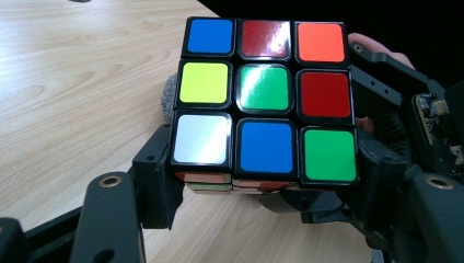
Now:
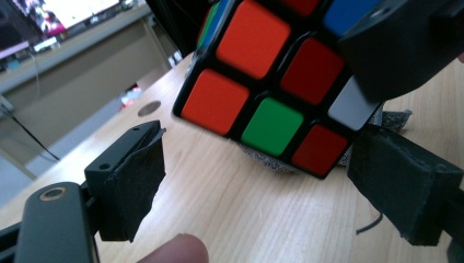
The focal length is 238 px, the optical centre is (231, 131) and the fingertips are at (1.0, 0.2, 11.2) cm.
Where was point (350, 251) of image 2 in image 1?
[208, 249]
